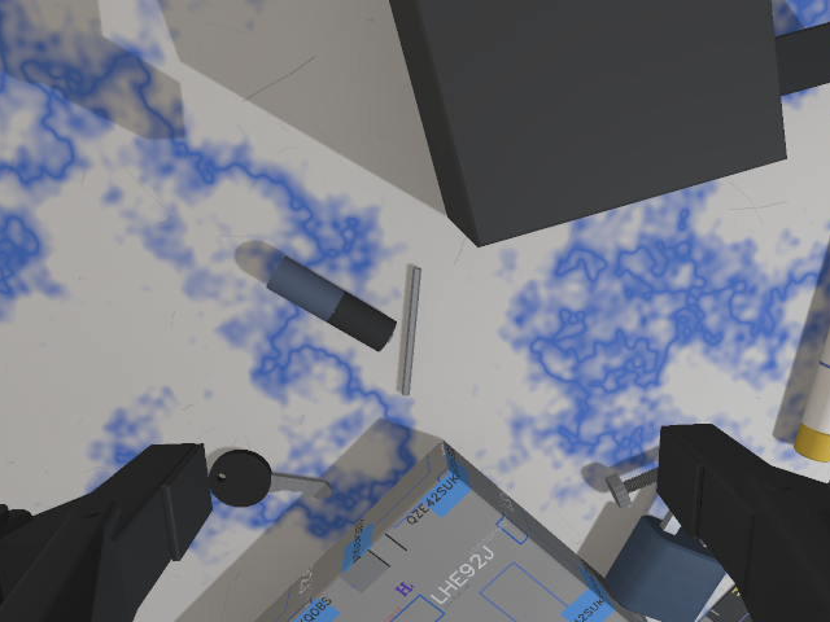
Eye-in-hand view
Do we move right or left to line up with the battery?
To center on the battery, the arm must translate left.

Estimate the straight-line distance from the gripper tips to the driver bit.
Measured from the fingertips, the driver bit is 11.6 cm away.

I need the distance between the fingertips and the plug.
From the end effector fingertips to the plug it is 18.4 cm.

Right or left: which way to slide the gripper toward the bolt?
To grasp the bolt, the jaws have to slide right.

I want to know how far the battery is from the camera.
The battery sits 21.6 cm from the camera.

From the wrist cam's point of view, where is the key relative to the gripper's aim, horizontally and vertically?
Depth aside, aligning with the key needs a move of 7.5 cm to the left and 6.6 cm down.

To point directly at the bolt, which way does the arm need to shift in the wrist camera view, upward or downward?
In this camera frame, the fingers aim at the bolt once they move down.

